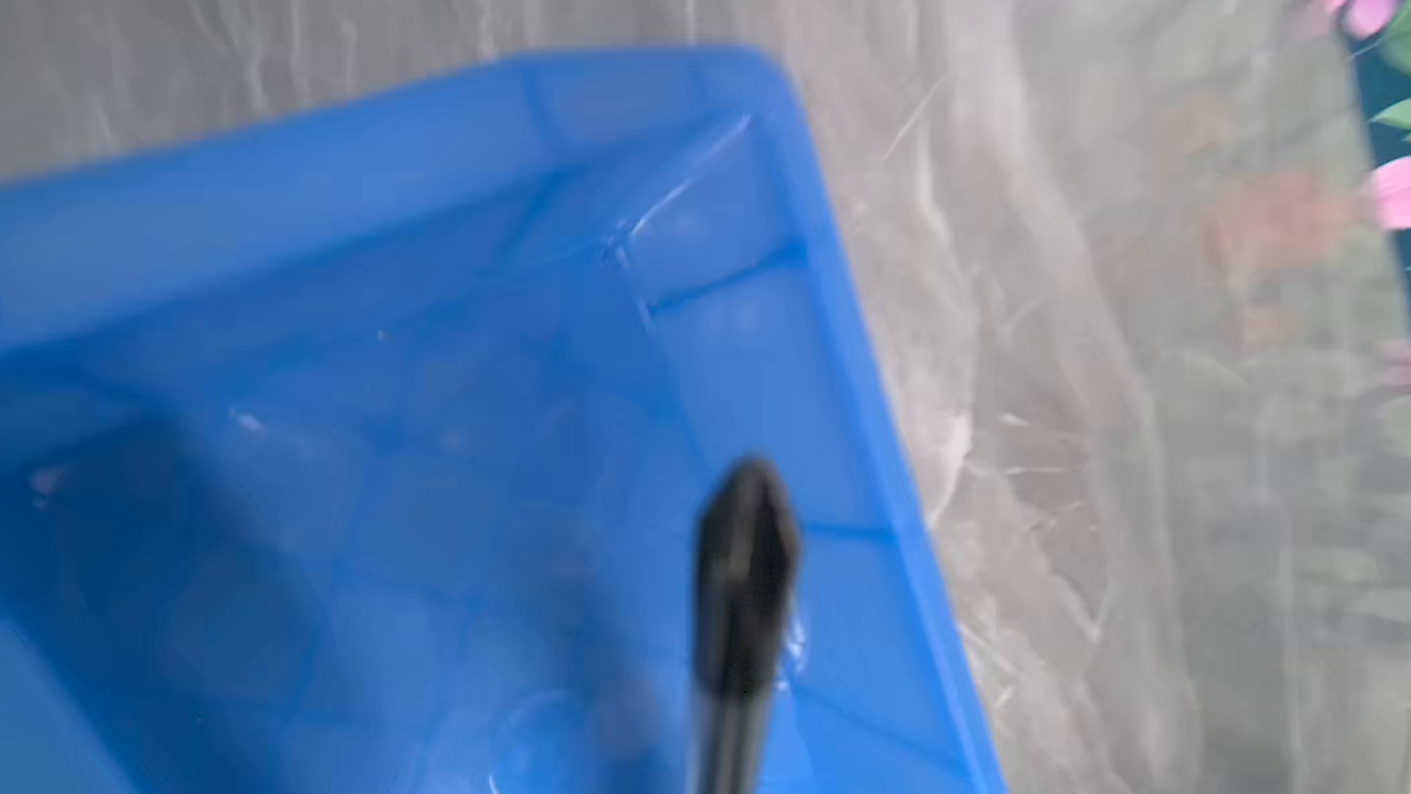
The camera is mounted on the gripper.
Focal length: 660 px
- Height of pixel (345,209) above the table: 5.8 cm
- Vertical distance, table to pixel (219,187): 5.7 cm
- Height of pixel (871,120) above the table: 0.0 cm
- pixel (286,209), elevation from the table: 5.7 cm
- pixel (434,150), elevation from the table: 5.8 cm
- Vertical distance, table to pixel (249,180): 5.8 cm
